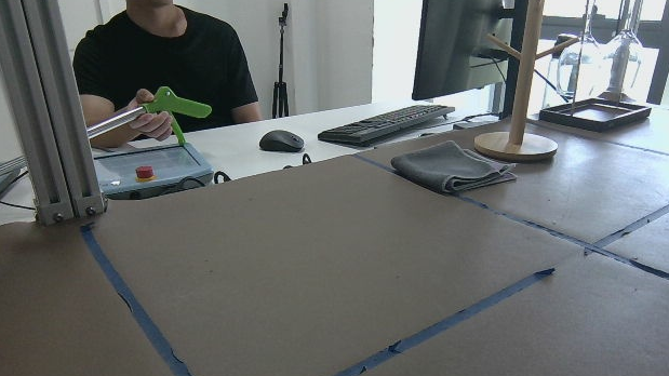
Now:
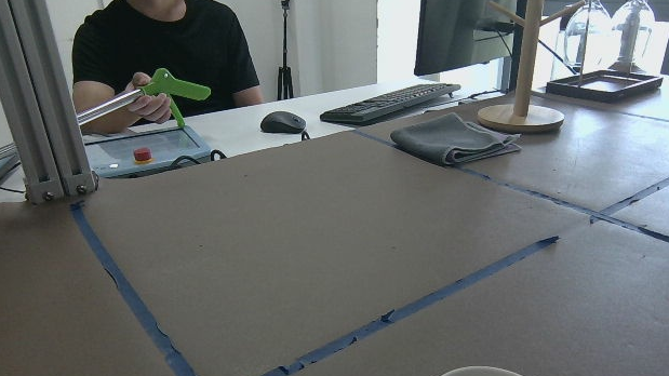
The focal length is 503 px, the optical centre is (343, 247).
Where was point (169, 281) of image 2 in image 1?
[181, 307]
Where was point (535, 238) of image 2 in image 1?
[533, 269]
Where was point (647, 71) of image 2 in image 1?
[636, 101]
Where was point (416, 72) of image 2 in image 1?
[414, 97]
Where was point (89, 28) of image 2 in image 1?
[90, 42]
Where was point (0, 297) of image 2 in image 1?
[16, 320]
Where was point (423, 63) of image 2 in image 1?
[420, 88]
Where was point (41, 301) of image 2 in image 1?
[57, 326]
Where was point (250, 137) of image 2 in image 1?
[249, 155]
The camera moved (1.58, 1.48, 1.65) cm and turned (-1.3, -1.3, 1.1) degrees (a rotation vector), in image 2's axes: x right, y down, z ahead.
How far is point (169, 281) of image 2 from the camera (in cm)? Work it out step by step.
In image 1: (181, 307)
Lens distortion: small
Without the rotation = (181, 307) rotated by (1.3, 1.3, -1.1) degrees = (195, 298)
Disparity in x = 195 - 169 = 26 px
Pixels from centre = 195 - 343 = -148 px
Depth = (focal length · move right - pixels from centre · move ahead) / disparity = (503 · 1.58 - (-148) · 1.65) / 26 = (794.74 - (-244.2)) / 26 = 1038.94 / 26 = 40.0 cm
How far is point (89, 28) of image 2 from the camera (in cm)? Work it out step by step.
In image 1: (90, 42)
Lens distortion: small
Without the rotation = (90, 42) rotated by (1.3, 1.3, -1.1) degrees = (98, 36)
Disparity in x = 98 - 89 = 9 px, too small to triangulate
Depth by eye ≈ 128.7 cm
